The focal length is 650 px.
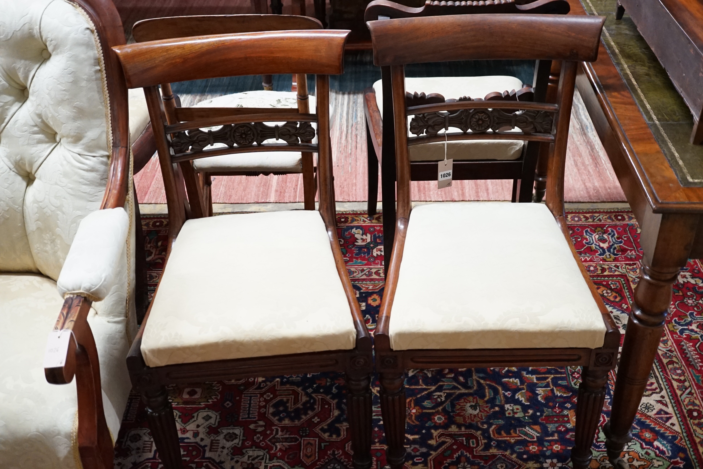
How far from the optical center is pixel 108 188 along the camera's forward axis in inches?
60.9

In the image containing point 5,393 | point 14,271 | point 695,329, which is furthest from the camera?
point 695,329

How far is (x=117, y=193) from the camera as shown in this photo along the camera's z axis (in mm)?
1536

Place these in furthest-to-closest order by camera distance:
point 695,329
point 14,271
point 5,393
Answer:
point 695,329
point 14,271
point 5,393

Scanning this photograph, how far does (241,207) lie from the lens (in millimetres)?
2652

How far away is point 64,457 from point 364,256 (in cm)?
128

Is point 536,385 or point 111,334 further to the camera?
point 536,385

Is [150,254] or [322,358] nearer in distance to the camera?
[322,358]

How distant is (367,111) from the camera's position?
219cm

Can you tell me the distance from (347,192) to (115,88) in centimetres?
133

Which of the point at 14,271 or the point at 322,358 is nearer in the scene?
the point at 322,358

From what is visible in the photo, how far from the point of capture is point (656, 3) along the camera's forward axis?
169cm

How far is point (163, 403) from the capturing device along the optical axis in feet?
4.79

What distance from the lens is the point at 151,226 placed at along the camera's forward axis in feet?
8.41

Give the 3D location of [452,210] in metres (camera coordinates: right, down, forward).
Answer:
(0.26, -0.06, 1.68)

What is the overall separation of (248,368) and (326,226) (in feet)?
1.48

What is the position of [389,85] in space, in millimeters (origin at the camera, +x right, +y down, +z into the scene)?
(106, -415, 1806)

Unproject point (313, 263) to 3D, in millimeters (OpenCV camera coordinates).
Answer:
(-91, 70, 1543)

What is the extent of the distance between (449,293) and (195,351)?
22.3 inches

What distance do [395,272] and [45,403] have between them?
810 mm

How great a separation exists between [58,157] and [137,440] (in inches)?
31.2

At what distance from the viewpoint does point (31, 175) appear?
1.63 metres

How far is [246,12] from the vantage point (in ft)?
14.3
